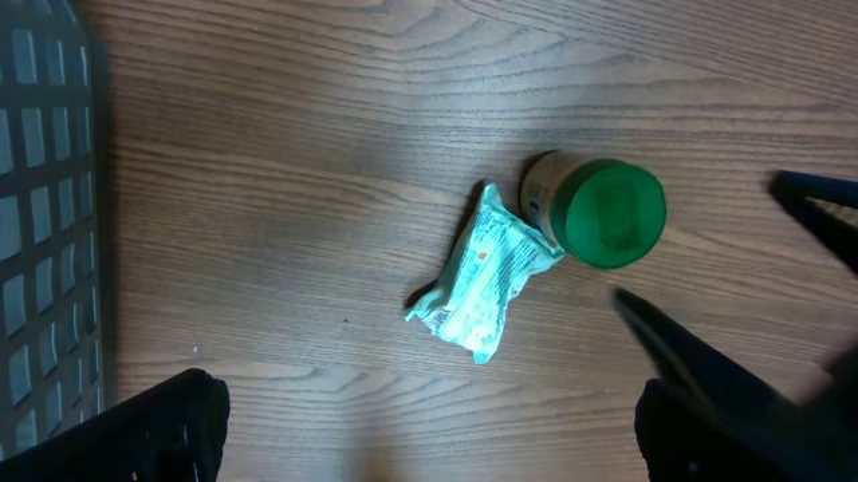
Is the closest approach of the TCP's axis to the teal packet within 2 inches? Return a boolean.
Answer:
False
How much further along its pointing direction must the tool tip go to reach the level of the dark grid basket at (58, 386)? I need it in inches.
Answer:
4.2 inches.
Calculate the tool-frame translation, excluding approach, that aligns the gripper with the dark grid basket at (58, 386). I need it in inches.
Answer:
Left by 8.0 inches, down by 4.0 inches.
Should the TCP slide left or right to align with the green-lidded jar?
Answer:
Right.
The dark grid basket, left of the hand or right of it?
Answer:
Left.
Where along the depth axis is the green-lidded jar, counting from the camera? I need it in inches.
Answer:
10.0 inches.
